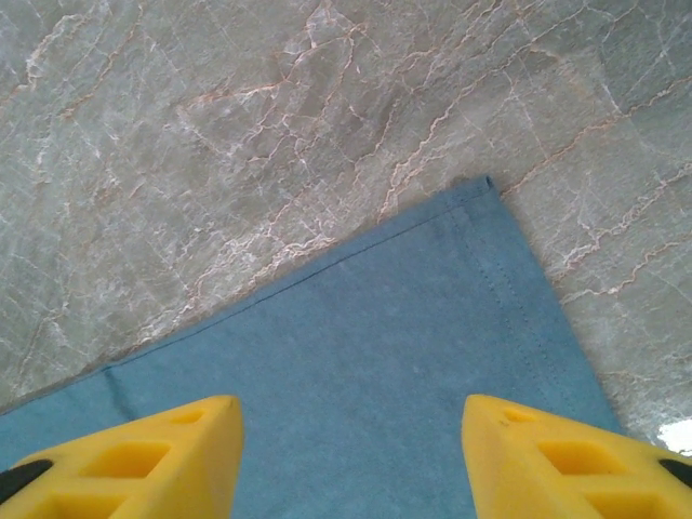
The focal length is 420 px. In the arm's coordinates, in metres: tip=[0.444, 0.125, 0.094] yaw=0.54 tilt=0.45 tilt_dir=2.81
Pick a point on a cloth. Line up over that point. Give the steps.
Cloth: at (354, 359)
Spot straight below the gripper: (409, 326)
Gap right in the image ≈ -0.022 m
Gap up in the image ≈ -0.016 m
Image right, in the arm's axes = (cos(yaw), sin(yaw)) = (cos(0.54), sin(0.54)) = (0.858, 0.514)
Image up, in the arm's axes = (-sin(yaw), cos(yaw)) = (-0.514, 0.858)
Move = gap right × image right + gap up × image up = -0.022 × (0.858, 0.514) + (-0.016) × (-0.514, 0.858) = (-0.011, -0.025) m
Target = tip + move = (0.444, 0.125) + (-0.011, -0.025) = (0.433, 0.100) m
Distance to move = √((-0.011)² + (-0.025)²) = 0.027 m
Lined up to begin with (within 0.02 m)? 0.027 ≥ 0.02, so no
